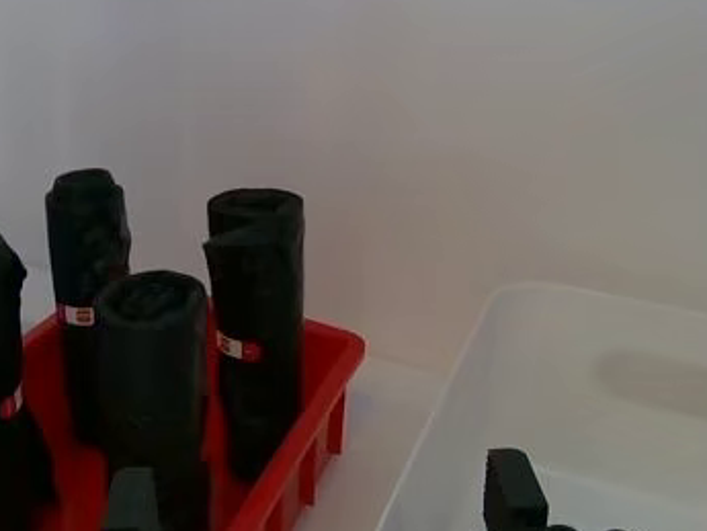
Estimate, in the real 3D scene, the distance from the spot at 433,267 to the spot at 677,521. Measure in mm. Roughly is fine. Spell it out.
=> two hundred five millimetres
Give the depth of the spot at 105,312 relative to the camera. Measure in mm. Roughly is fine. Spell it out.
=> two hundred ninety-two millimetres
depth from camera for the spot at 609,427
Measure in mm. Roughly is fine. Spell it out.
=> four hundred fifty-five millimetres
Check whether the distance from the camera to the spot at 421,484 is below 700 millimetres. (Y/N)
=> Y
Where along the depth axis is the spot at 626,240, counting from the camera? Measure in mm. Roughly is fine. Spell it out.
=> four hundred ninety-three millimetres
